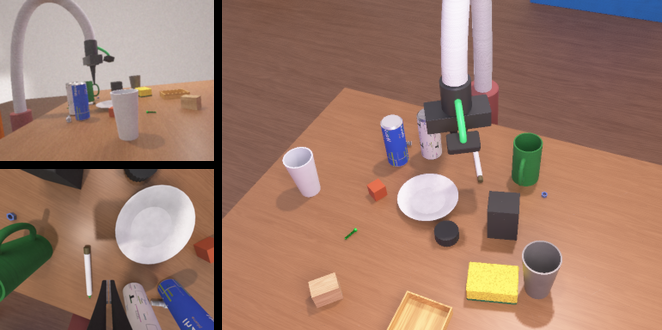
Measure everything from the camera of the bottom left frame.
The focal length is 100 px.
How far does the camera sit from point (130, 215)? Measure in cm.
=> 18.7 centimetres
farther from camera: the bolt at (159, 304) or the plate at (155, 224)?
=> The bolt
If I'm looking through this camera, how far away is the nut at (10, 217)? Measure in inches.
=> 7.8 inches
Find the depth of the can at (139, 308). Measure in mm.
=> 188 millimetres
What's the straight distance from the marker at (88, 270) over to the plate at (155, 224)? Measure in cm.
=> 16.9 centimetres
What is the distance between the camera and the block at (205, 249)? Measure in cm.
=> 19.0 centimetres
